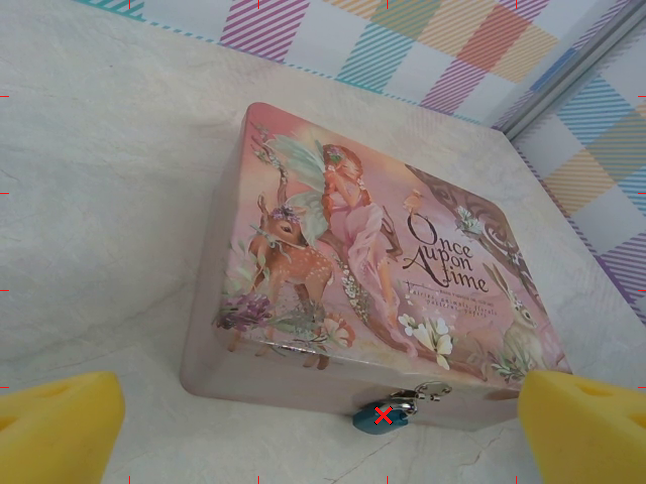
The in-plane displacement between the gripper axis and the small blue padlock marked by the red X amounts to 4 centimeters to the right and 12 centimeters down.
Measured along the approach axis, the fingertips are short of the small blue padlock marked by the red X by 10 centimeters.
